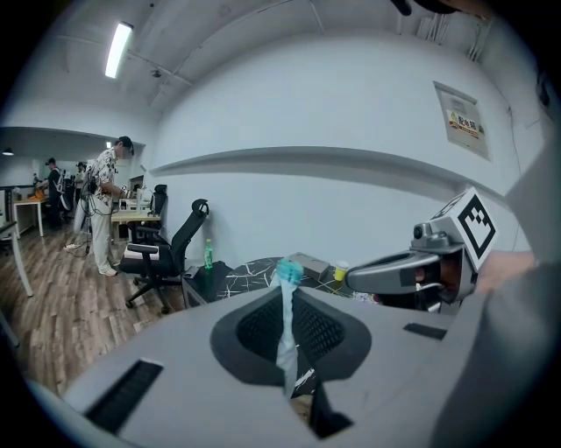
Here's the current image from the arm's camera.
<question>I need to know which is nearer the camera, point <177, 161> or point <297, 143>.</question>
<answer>Point <297, 143>.</answer>
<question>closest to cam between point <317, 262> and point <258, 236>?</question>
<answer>Point <317, 262>.</answer>
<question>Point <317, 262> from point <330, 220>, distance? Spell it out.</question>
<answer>Twenty-nine centimetres.</answer>
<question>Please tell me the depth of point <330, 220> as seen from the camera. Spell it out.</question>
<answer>Eighty-six centimetres.</answer>
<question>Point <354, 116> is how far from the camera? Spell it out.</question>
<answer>Sixty-one centimetres.</answer>
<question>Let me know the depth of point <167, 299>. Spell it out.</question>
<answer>Ninety-eight centimetres.</answer>
